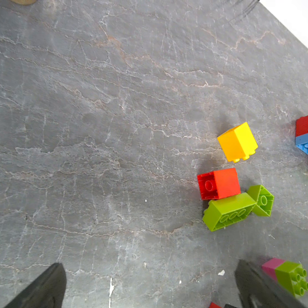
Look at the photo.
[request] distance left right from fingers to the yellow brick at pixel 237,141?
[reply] 12.2 centimetres to the right
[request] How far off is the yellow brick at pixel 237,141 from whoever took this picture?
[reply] 25.6 centimetres
